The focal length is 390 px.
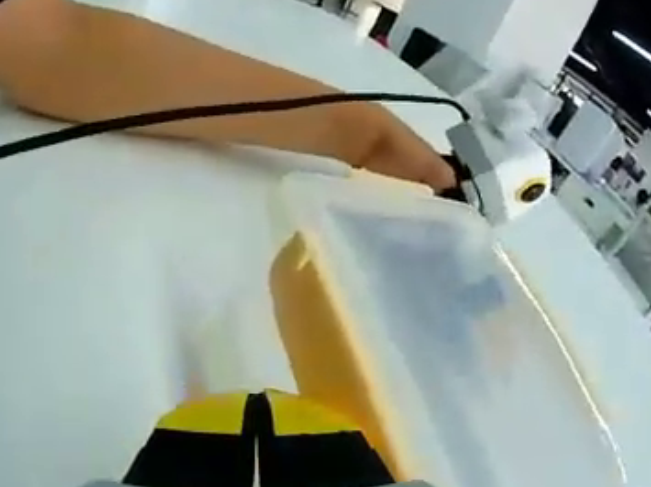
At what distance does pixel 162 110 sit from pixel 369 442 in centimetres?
23.2

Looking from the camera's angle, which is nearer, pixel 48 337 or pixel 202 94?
pixel 48 337

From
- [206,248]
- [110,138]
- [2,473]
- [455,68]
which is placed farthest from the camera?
[455,68]

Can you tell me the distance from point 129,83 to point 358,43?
3.418ft

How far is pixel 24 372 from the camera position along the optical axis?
113 mm

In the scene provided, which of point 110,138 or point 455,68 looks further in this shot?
point 455,68

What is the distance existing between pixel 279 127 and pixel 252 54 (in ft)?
1.091

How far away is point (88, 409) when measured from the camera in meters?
0.120

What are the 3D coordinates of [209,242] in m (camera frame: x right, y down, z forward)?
(-0.066, 0.000, 0.217)

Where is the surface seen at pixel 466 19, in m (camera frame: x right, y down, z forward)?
(1.160, -1.672, 2.483)

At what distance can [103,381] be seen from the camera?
13.1cm

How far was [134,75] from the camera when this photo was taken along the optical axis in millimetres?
219

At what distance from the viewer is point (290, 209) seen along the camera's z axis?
13.9 centimetres

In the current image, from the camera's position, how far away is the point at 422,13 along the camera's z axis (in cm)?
284.2

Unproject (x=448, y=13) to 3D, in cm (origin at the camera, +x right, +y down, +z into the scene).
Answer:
(107.0, -180.3, 262.4)

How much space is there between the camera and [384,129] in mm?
284

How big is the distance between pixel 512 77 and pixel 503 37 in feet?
1.278

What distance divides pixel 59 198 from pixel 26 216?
2.5 cm

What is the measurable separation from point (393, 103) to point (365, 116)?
0.425 metres

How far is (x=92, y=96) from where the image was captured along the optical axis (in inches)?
8.43

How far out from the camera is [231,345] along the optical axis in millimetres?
176

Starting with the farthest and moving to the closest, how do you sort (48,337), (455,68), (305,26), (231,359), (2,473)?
(455,68), (305,26), (231,359), (48,337), (2,473)

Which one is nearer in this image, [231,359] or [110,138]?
[231,359]
